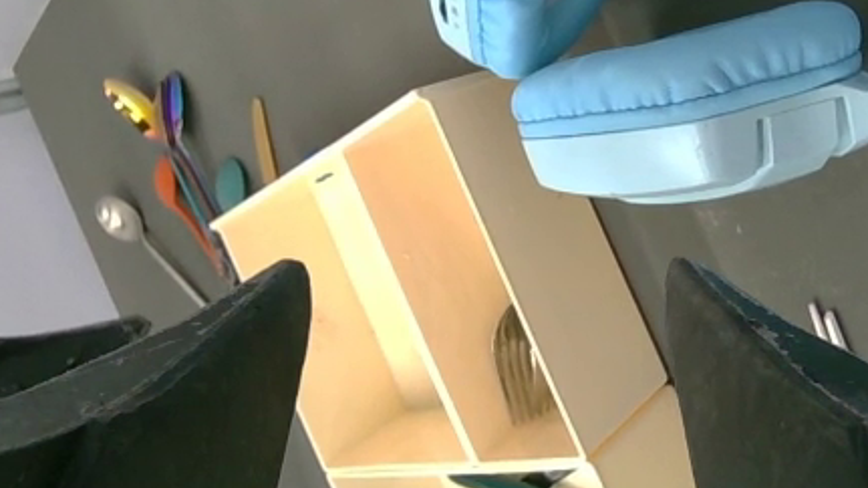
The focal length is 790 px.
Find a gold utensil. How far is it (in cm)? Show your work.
Location: (526, 390)
Opposite edges: (501, 317), (535, 418)
Apparent span = √((535 - 501)² + (418 - 317)²) = 107 px
True span ≈ 5.2 cm
Distance = focal length · true span / apparent span = 790 · 5.2 / 107 = 38.4 cm
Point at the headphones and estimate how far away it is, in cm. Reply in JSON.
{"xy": [732, 107], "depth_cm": 22.0}
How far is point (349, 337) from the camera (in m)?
0.501
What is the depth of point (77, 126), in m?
0.779
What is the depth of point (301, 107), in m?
0.511
